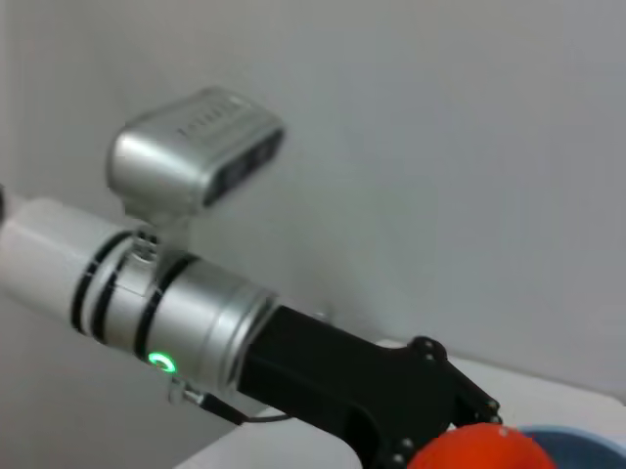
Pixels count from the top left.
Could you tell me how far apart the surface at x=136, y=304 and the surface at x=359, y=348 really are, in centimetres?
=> 12.2 centimetres.
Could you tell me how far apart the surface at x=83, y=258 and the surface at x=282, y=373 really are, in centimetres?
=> 12.4 centimetres.
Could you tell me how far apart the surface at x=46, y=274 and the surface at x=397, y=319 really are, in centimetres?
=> 52.0 centimetres.
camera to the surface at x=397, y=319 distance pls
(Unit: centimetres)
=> 77.0 centimetres.
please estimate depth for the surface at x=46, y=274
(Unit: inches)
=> 12.7 inches.
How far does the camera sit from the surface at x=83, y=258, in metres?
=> 0.322 metres.
